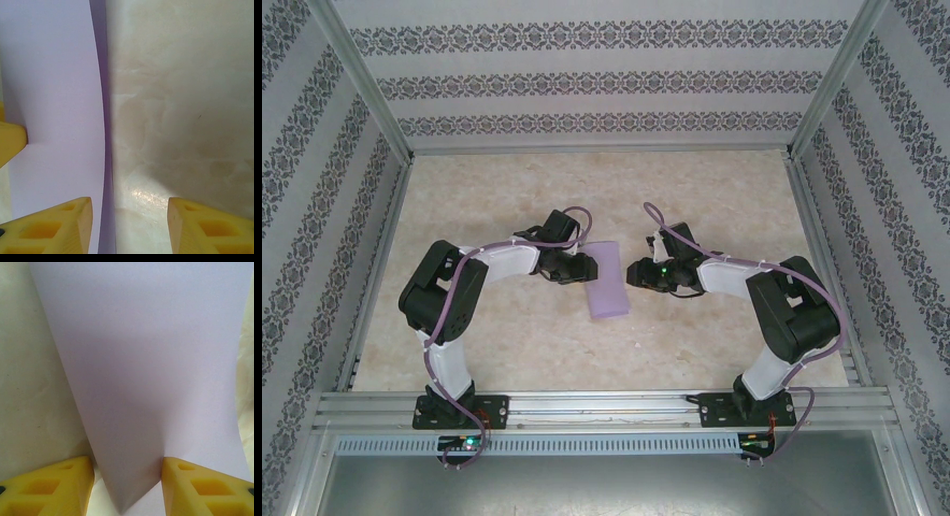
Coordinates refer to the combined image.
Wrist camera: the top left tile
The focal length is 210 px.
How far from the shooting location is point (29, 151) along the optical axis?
0.169 metres

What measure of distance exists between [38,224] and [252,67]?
0.310 feet

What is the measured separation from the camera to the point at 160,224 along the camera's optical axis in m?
0.105

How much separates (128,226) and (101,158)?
0.042 metres

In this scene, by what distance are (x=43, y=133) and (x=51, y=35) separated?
7.0 cm

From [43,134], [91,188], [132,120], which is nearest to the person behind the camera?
[132,120]

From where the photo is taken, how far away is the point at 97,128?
127 mm

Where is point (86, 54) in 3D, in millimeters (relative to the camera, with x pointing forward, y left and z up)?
(128, 25, 44)

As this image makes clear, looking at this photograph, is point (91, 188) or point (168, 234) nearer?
point (168, 234)

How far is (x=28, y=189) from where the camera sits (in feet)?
0.585

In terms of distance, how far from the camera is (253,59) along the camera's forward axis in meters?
0.076

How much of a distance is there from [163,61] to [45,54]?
0.096m

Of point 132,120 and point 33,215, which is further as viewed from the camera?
point 132,120

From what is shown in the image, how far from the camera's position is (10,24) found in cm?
17.2

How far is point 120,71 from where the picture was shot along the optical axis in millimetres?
113

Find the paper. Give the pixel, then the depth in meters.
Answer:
[50, 79], 0.151 meters

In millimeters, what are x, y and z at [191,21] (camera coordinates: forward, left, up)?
(88, -27, 45)

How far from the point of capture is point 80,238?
74mm
